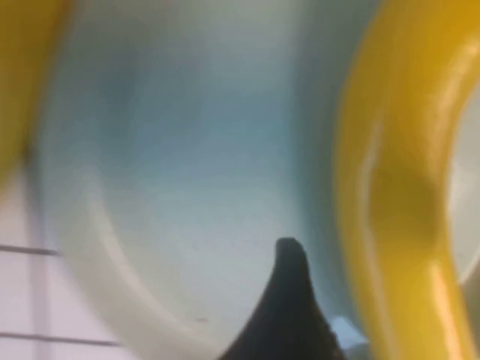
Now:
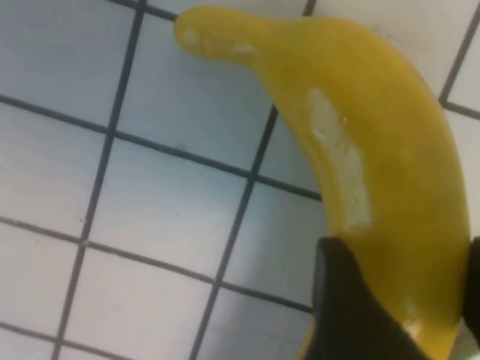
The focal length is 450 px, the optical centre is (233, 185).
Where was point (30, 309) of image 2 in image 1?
out of view
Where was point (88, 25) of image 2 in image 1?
out of view
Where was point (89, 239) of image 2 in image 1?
out of view
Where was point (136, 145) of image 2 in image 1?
out of view
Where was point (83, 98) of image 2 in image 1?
out of view
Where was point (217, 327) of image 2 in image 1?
out of view
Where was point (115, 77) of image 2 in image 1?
out of view
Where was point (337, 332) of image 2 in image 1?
on the gripper
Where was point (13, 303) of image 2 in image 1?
out of view
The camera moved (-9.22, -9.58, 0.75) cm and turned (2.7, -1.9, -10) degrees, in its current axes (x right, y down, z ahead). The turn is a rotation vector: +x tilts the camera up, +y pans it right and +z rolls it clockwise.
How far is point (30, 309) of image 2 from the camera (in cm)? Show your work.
Match in image 1: out of view, so can't triangulate
Estimated depth ≈ 15.7 cm
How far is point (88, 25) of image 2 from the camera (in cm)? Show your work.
Match in image 1: out of view, so can't triangulate
Estimated depth ≈ 13.6 cm
